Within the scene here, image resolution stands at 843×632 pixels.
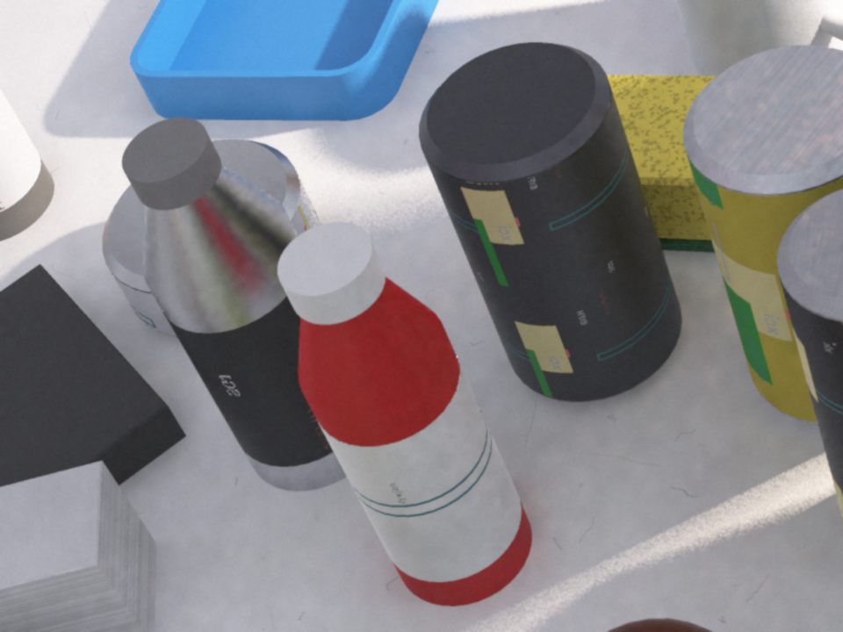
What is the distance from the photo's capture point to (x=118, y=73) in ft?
3.235

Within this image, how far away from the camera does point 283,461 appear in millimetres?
767

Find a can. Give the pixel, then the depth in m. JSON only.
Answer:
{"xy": [553, 219], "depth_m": 0.696}

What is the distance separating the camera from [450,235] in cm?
84.7

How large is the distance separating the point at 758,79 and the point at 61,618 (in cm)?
30.1

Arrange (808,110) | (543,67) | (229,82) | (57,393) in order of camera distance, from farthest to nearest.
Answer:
(229,82) → (57,393) → (543,67) → (808,110)

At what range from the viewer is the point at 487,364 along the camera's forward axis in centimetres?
79.4

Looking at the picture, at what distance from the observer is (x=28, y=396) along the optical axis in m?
0.828

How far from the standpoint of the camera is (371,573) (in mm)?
745

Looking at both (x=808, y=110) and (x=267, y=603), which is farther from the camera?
(x=267, y=603)

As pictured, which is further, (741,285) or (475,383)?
(475,383)

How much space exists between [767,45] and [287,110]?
0.215 m

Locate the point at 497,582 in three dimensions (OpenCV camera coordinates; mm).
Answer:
(26, 90, 720)

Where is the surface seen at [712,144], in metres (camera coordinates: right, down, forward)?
(0.091, -0.053, 0.659)

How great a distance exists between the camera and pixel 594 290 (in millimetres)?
723

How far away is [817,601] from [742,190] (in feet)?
0.453

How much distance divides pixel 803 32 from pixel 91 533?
336 mm

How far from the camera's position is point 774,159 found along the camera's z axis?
64.7cm
